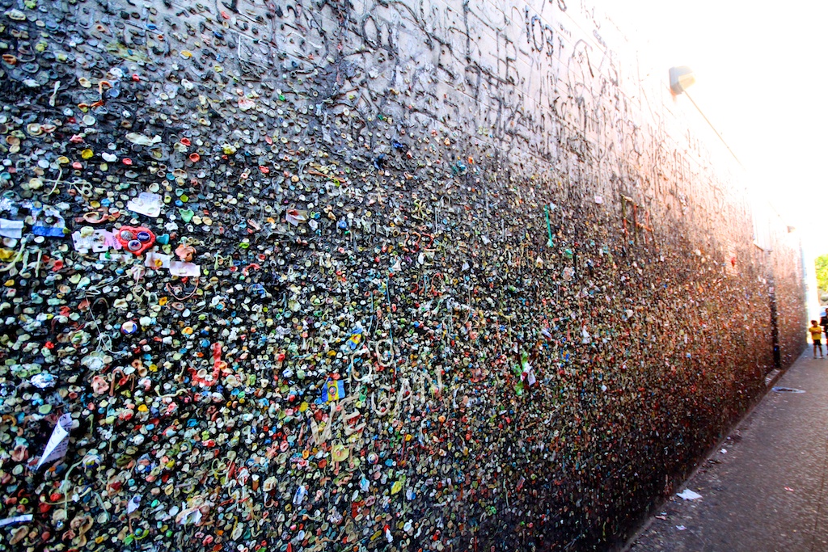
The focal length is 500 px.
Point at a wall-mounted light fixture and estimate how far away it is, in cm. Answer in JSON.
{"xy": [682, 87], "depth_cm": 283.3}
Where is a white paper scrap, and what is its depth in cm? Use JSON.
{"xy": [57, 441], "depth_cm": 83.2}
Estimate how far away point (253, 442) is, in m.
0.965
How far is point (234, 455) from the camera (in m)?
0.948
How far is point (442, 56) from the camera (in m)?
1.370
